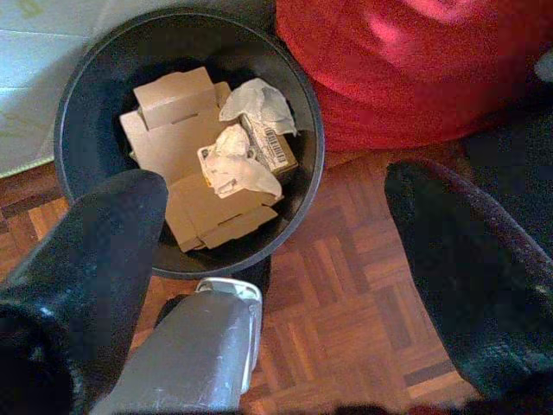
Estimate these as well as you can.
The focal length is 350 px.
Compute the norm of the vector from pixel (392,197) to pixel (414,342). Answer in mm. I'd say 624 mm.
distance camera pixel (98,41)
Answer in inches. It's 14.9 in away.
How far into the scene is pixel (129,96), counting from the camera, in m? About 0.458 m.
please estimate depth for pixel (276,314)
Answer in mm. It's roughly 659 mm from the lens.
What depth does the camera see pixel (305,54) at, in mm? 359 mm.
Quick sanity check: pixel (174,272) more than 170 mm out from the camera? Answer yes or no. Yes
